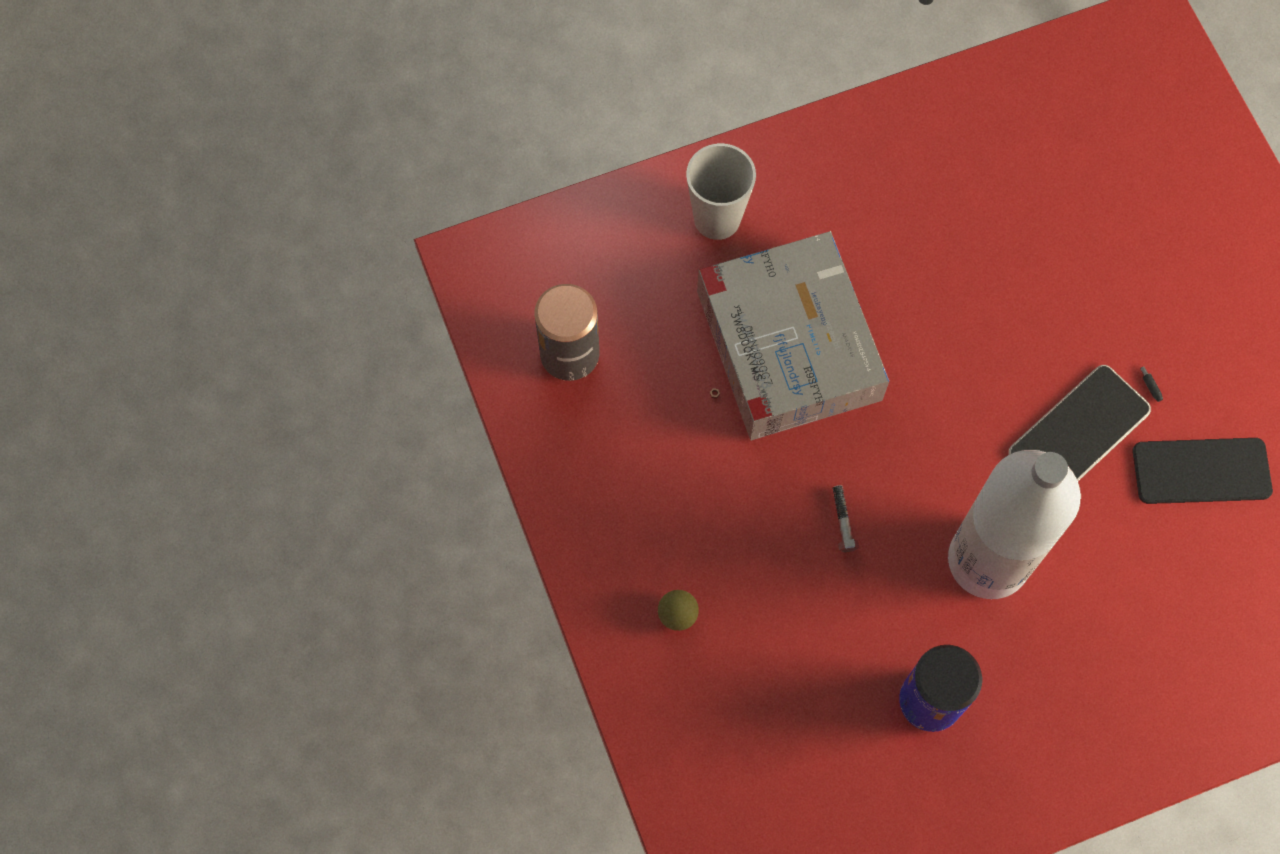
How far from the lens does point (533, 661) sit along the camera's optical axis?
9.234 feet

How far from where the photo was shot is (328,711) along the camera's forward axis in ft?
9.148

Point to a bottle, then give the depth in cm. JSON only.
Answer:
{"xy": [1013, 523], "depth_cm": 170.6}

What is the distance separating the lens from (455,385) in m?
2.967

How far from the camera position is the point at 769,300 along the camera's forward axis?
197.7 cm

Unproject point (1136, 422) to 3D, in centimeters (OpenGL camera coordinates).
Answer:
(54.2, 0.5, -198.7)

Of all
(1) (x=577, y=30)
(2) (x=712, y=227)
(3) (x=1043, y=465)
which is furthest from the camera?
(1) (x=577, y=30)

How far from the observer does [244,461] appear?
2924 mm

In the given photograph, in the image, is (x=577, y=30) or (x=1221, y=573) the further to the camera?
(x=577, y=30)

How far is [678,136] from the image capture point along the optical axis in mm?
3121

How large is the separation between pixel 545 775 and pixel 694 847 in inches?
37.03

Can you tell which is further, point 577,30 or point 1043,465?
point 577,30

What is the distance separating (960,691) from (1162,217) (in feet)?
2.131

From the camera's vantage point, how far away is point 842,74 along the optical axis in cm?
316.1

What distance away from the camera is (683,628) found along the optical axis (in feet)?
6.208

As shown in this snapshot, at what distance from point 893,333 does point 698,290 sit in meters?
0.223

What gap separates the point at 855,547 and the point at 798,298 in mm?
277

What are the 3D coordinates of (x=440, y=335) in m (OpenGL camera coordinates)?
(-0.329, 0.151, -2.997)

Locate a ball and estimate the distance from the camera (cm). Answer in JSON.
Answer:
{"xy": [678, 610], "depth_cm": 188.1}
